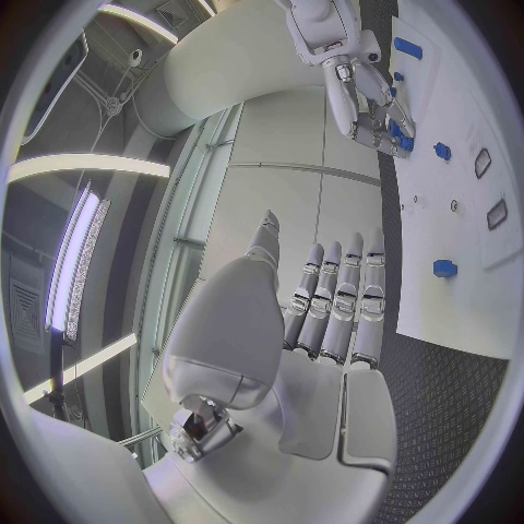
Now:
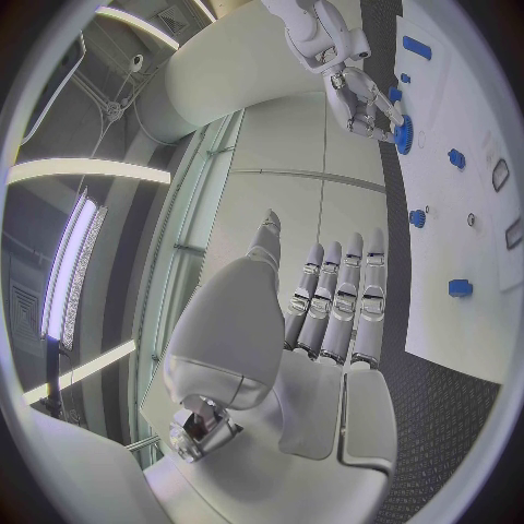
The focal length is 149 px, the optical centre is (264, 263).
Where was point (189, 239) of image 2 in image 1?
[188, 232]
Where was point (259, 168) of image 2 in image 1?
[258, 162]
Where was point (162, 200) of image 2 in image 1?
[161, 194]
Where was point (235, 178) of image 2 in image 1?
[234, 171]
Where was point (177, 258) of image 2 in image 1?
[177, 251]
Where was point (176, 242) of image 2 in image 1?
[175, 236]
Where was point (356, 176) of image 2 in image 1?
[354, 170]
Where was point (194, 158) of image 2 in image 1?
[193, 152]
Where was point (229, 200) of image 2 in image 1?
[229, 193]
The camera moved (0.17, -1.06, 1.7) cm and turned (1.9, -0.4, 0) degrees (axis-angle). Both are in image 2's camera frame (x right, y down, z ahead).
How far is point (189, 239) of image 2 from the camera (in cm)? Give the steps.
Same point in image 1: (188, 232)
Lens distortion: too large to triangulate
Depth by eye ≈ 170.9 cm
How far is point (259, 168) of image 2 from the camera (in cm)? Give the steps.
Same point in image 1: (258, 162)
Lens distortion: too large to triangulate
Depth by eye ≈ 129.0 cm
